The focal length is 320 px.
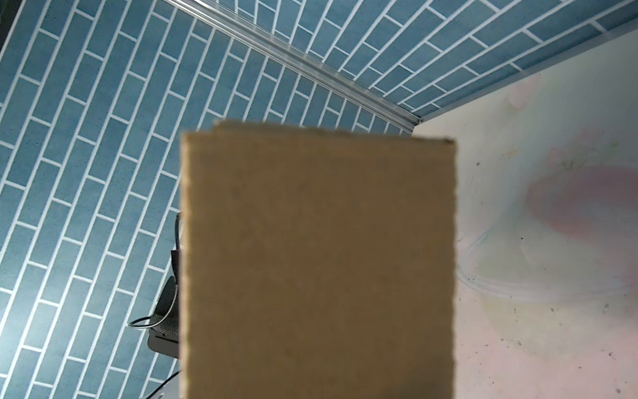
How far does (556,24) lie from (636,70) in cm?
13.3

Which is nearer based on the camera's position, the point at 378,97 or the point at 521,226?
the point at 521,226

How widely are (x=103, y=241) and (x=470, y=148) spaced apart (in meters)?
0.741

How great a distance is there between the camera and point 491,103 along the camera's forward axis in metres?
0.540

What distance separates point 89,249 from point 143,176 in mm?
177

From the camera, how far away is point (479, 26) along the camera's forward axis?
491mm

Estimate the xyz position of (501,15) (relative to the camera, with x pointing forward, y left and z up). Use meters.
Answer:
(0.457, -0.249, 0.232)

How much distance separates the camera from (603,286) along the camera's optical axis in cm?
28.6

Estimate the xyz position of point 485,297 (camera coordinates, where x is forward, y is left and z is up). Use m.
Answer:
(0.401, -0.213, -0.117)

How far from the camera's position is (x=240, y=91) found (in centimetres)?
76.1

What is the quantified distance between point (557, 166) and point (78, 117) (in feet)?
2.743

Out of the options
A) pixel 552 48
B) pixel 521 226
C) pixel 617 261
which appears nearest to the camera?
pixel 617 261

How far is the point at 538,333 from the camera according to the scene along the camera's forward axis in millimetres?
322

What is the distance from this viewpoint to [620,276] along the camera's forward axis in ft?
0.910

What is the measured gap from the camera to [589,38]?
1.429 feet

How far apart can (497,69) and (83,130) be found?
2.615ft

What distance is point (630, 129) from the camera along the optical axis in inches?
12.64

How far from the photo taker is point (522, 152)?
44.0cm

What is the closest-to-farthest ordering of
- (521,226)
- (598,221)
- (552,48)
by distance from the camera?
(598,221), (521,226), (552,48)

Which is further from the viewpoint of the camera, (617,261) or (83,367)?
(83,367)

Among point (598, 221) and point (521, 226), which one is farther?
point (521, 226)

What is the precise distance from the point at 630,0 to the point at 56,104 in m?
0.920

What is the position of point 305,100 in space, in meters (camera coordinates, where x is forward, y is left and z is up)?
(0.796, 0.031, 0.219)
